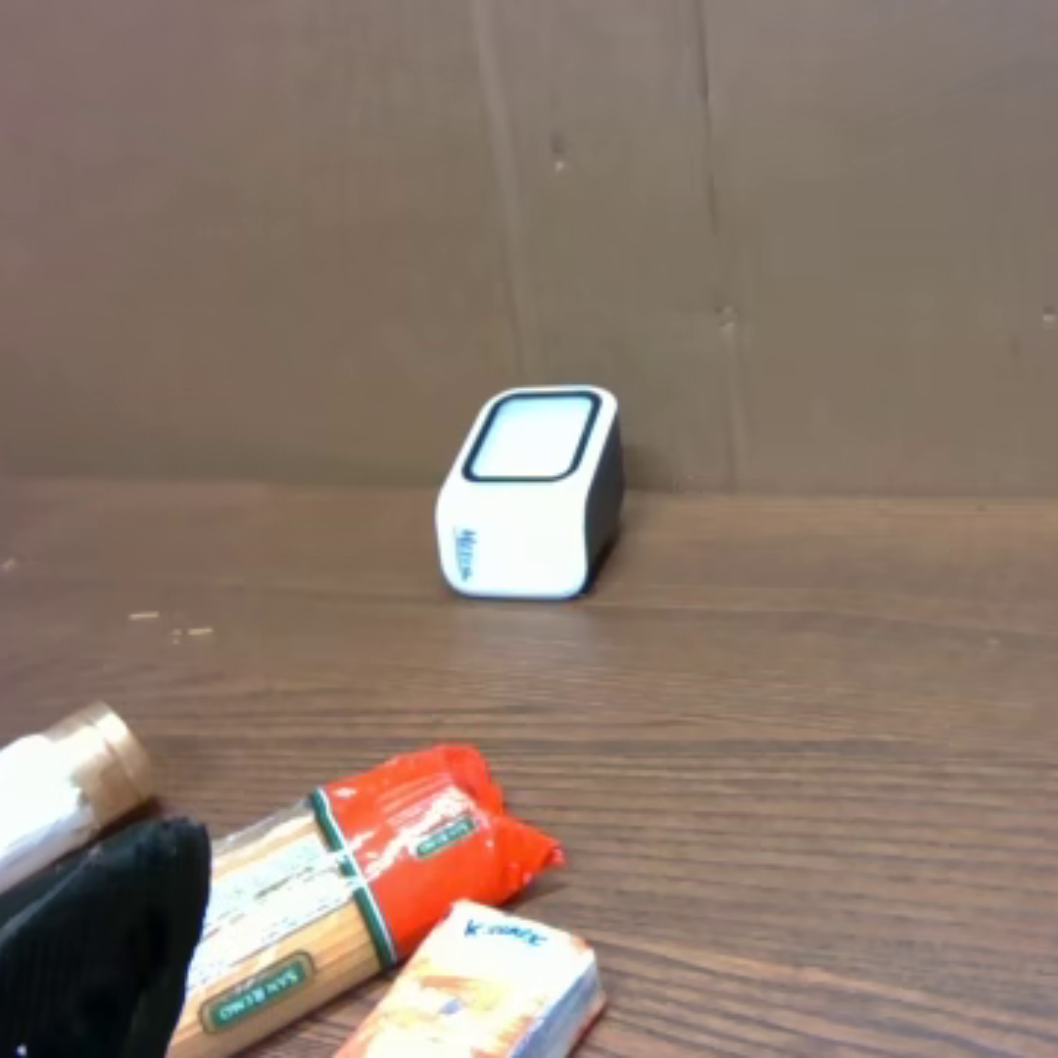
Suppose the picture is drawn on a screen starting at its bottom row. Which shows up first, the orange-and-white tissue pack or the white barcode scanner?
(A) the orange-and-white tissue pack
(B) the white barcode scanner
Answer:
A
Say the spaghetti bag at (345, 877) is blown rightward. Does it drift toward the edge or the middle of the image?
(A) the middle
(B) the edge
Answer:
A
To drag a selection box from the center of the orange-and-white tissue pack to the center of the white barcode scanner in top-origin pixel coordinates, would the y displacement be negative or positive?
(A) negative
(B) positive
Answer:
A
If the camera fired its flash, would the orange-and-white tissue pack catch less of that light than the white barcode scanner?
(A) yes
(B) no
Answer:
B
